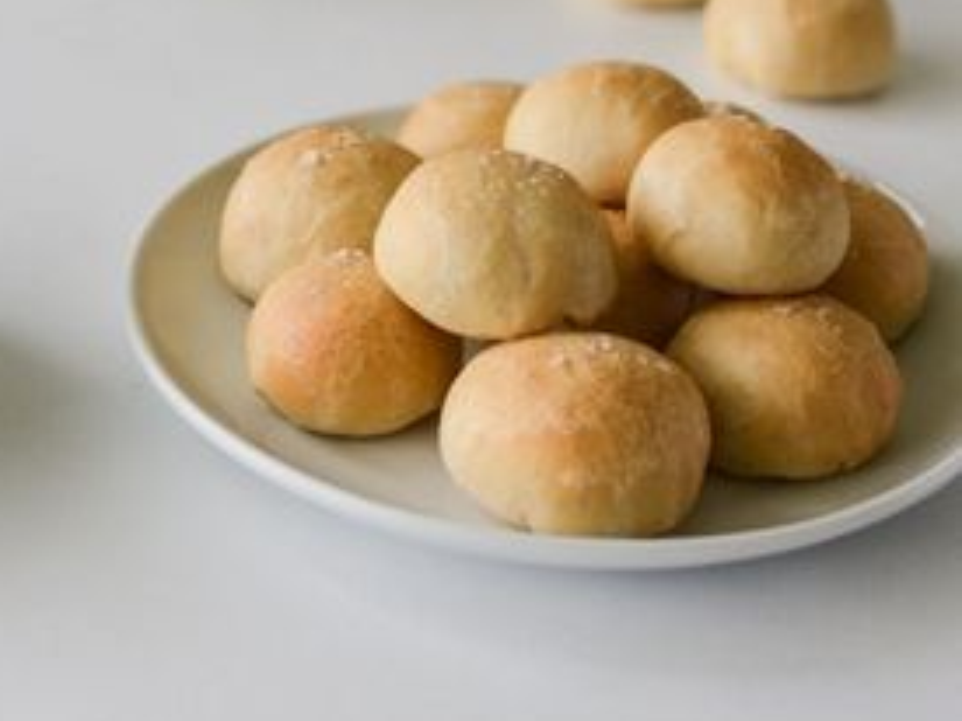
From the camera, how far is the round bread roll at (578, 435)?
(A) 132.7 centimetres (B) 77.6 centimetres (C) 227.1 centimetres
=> A
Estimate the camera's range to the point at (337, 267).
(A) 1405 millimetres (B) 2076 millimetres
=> A
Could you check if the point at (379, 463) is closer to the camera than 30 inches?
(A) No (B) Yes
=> A
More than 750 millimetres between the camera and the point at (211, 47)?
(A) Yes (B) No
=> A
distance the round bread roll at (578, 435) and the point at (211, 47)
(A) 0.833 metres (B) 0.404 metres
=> B
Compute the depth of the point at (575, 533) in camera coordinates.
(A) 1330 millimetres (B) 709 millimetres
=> A
